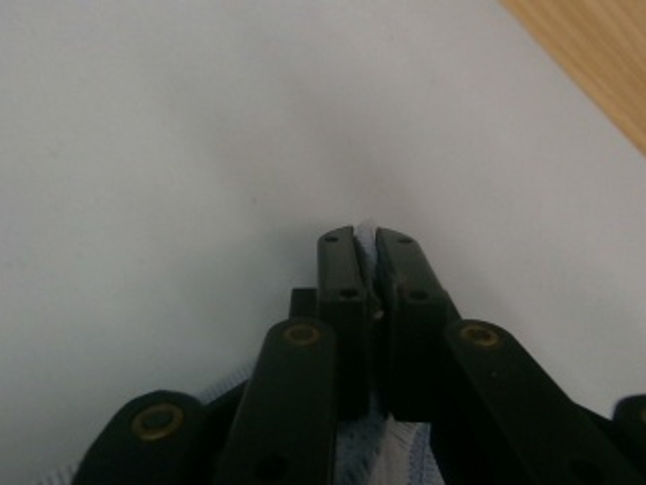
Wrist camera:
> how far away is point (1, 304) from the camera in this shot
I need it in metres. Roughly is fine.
Looks like 0.10 metres.
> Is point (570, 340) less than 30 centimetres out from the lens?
yep
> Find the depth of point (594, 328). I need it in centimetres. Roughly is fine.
It's roughly 13 centimetres from the lens.
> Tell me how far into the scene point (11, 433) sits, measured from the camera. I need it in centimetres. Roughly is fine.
Roughly 9 centimetres from the viewpoint.
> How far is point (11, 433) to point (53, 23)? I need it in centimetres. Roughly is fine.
Best guess: 11 centimetres.
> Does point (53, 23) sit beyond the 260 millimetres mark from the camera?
nope
